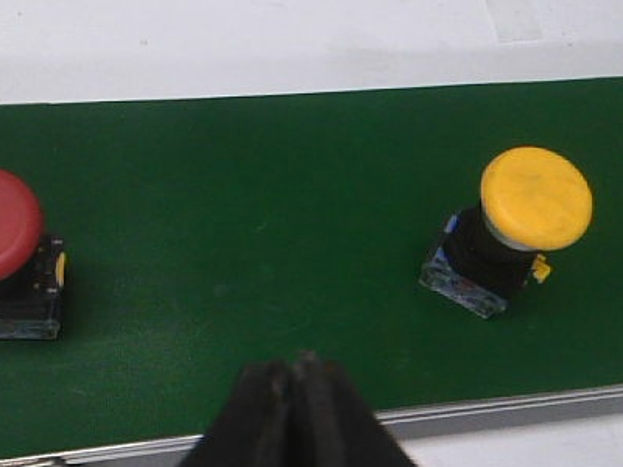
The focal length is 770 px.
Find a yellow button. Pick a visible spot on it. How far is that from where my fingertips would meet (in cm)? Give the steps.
Where the fingertips would meet: at (286, 458), depth ≈ 11.6 cm
Yellow button: at (535, 195), depth ≈ 25.3 cm
Forward = object depth - fingertip depth = 25.3 - 11.6 = 13.7 cm
Right of the fingertips ≈ 8.1 cm
Down from the fingertips ≈ -4.8 cm
Straight-line distance = sqrt(forward^2 + right^2 + down^2) = sqrt(13.7^2 + 8.1^2 + (-4.8)^2) = 16.6 cm
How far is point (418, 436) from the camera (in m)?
0.365
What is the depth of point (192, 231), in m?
0.317
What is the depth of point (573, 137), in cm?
36.1
